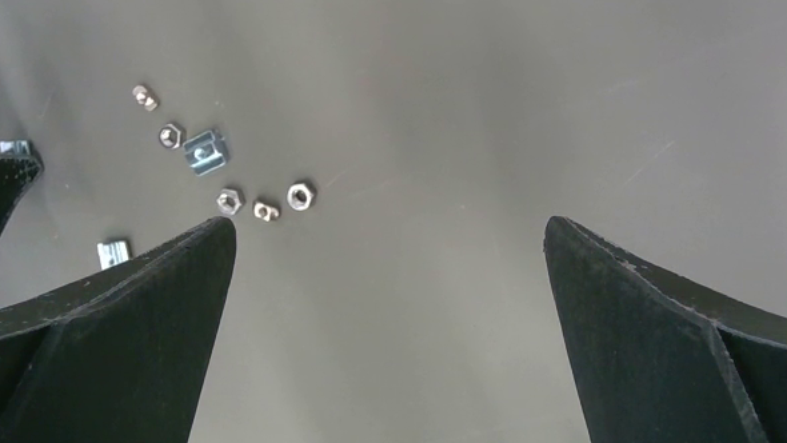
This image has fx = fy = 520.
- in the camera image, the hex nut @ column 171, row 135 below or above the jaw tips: above
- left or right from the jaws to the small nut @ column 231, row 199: left
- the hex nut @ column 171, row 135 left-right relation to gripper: left
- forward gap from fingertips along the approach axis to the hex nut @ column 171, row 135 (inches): 4.4
